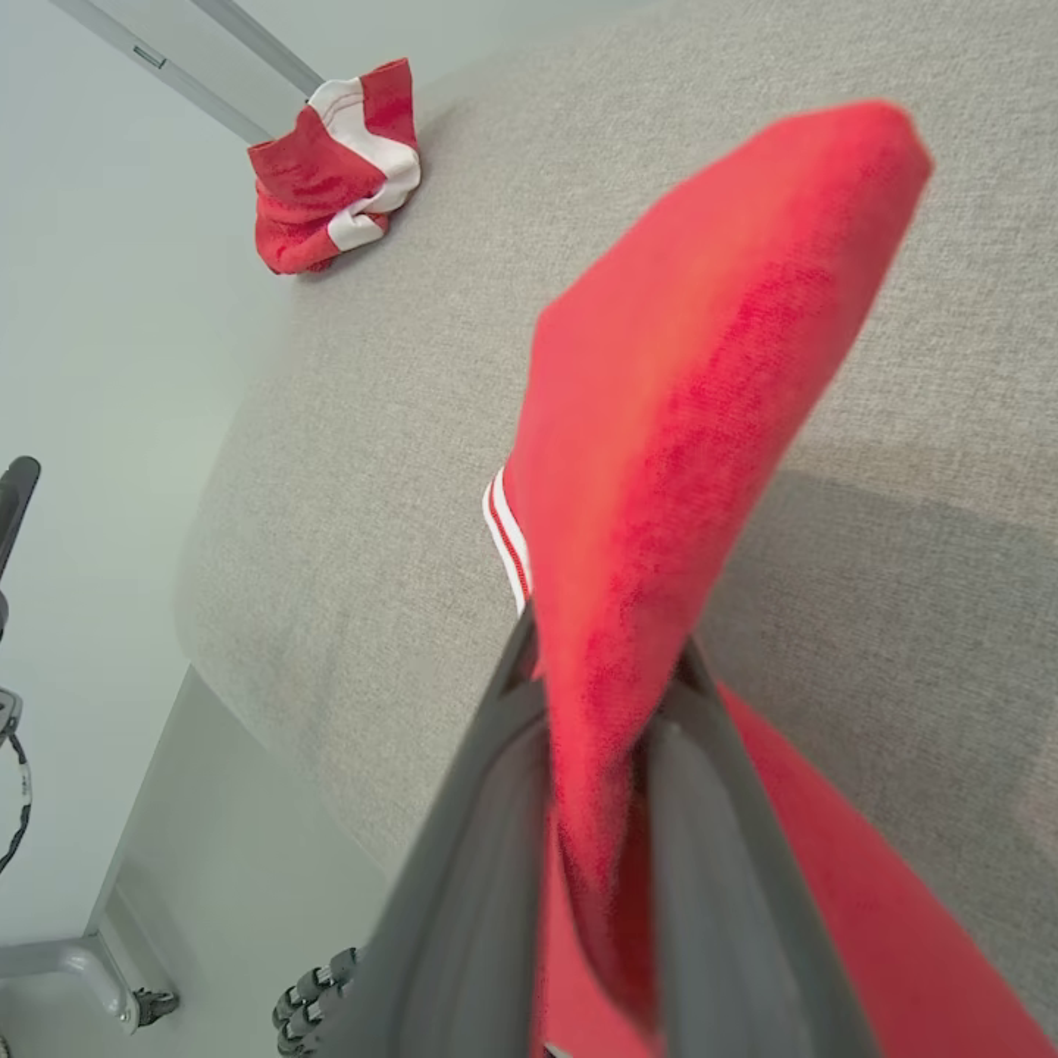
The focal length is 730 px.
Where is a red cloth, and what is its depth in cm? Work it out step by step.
Location: (334, 174)
Opposite edges: (256, 175), (417, 159)
Apparent size = √((417 − 256)² + (175 − 159)²) = 162 px
Physical size ≈ 9.8 cm
Distance = focal length × physical size ÷ apparent size = 730 × 9.8 ÷ 162 = 44.2 cm
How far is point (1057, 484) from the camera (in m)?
0.187
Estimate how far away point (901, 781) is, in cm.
19.3
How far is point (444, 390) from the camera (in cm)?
37.2
